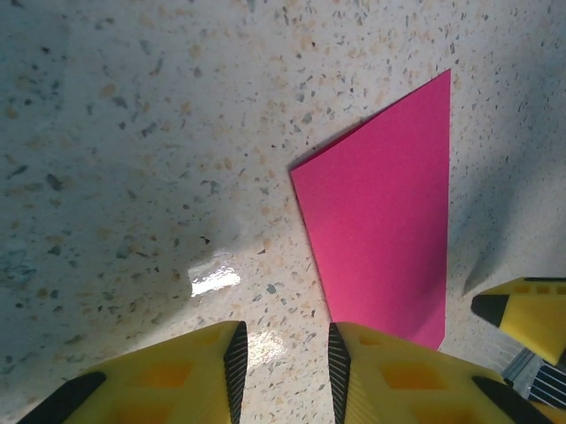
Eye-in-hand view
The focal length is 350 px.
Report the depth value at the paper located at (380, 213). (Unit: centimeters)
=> about 14.7 cm
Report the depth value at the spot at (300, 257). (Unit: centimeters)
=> about 12.3 cm
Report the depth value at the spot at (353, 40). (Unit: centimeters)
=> about 10.8 cm
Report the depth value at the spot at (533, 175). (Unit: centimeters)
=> about 26.7 cm
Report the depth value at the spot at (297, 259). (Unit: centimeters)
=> about 12.3 cm
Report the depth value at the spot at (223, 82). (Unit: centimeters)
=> about 8.5 cm
